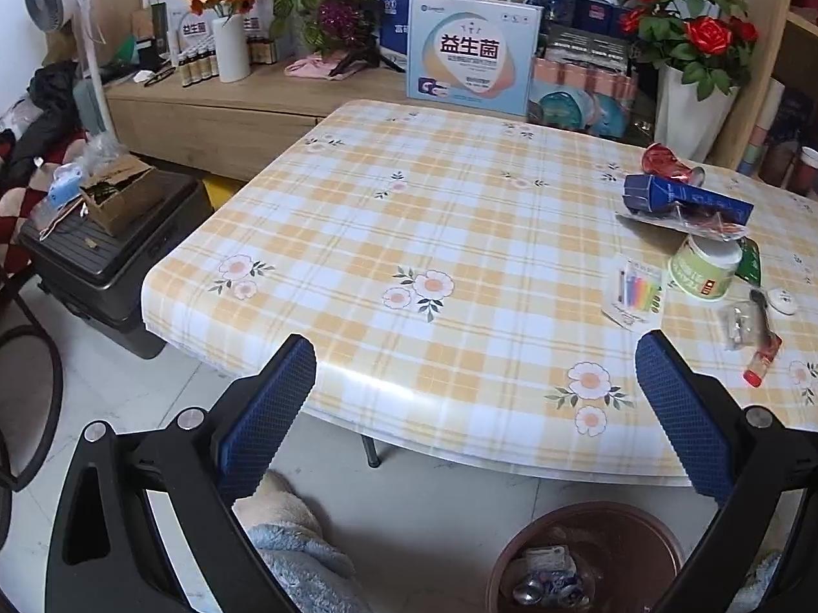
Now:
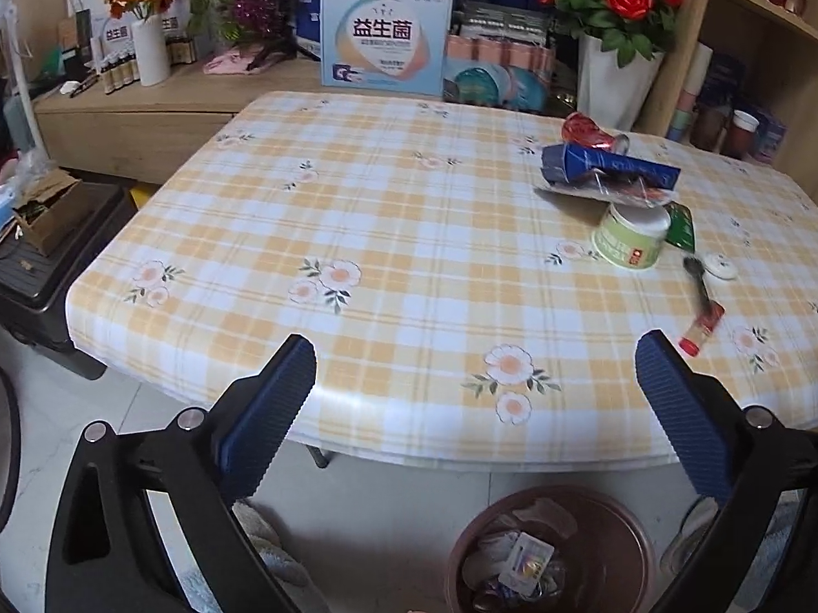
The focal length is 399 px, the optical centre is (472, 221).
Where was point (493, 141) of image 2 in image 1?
[577, 166]
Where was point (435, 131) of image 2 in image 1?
[522, 152]
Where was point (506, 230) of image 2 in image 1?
[590, 253]
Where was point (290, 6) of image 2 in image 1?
[375, 16]
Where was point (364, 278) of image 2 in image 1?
[456, 289]
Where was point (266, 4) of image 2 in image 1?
[351, 12]
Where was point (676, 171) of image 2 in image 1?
[749, 208]
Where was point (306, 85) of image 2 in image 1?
[390, 96]
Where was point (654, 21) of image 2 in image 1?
[732, 55]
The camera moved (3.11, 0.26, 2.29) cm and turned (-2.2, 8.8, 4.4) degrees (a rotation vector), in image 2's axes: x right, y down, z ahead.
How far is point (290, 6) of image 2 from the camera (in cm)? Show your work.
In image 1: (375, 16)
Lens distortion: too large to triangulate
Depth ~ 84.8 cm
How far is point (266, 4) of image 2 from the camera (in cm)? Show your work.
In image 1: (351, 12)
Lens distortion: too large to triangulate
Depth ~ 81.5 cm
